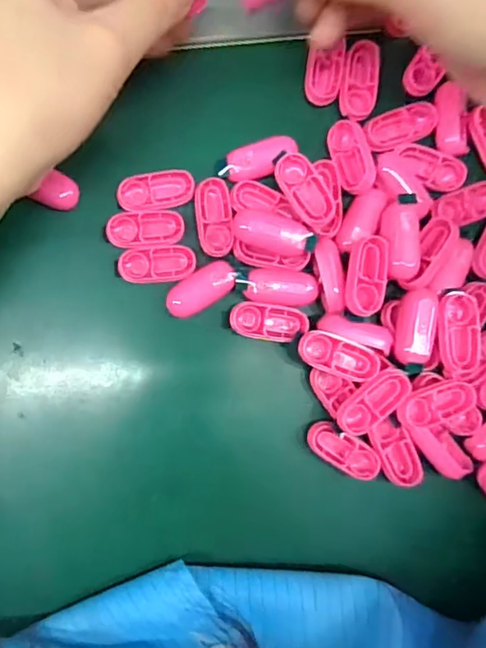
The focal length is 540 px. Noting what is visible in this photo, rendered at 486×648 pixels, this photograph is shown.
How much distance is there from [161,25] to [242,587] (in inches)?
8.92

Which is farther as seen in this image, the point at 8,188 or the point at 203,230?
the point at 203,230

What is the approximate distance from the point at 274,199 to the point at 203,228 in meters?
0.034

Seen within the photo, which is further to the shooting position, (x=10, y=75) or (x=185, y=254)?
(x=185, y=254)

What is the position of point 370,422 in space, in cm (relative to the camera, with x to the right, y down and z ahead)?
(5.3, 4.2, 24.1)

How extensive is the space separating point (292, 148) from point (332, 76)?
1.57 inches

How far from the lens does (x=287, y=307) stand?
0.814 ft

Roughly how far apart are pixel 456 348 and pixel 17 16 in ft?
0.697

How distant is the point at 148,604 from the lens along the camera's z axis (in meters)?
0.225

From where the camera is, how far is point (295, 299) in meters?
0.248

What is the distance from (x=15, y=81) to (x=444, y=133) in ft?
0.619

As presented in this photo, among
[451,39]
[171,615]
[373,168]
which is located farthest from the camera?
[373,168]

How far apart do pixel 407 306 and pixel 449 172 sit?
0.215 ft

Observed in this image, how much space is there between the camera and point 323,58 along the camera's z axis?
0.253 metres

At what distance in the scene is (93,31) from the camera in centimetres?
17.0

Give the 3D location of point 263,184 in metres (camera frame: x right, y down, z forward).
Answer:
(0.008, -0.062, 0.246)

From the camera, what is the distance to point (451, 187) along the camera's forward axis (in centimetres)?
26.2

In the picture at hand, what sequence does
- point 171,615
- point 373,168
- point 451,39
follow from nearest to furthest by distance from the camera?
1. point 451,39
2. point 171,615
3. point 373,168

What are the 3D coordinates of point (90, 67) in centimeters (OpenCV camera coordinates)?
(-5.0, -8.3, 17.2)

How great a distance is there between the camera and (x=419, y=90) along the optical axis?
263mm

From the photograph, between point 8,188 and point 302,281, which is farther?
point 302,281

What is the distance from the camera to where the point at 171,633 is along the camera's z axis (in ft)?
0.732

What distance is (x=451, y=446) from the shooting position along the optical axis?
0.258 m
